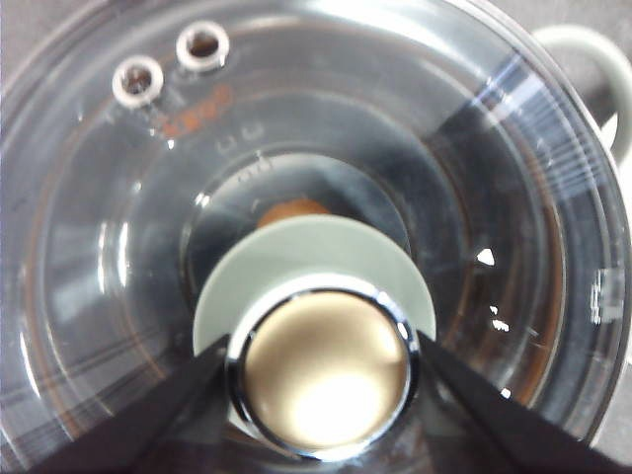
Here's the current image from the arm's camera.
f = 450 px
**Question:** How far is the lid knob @ <322, 346> from me, looking through this camera? Tell me briefly.
**Answer:** That's 4.1 inches.

**Question:** How far back from the lens is the surface at <264, 95>? Tell me briefly.
**Answer:** It's roughly 7.9 inches from the lens.

**Question:** What is the Euclidean distance between the lid knob @ <322, 346> and the surface at <604, 223>? Tell me briefly.
**Answer:** About 5.0 inches.

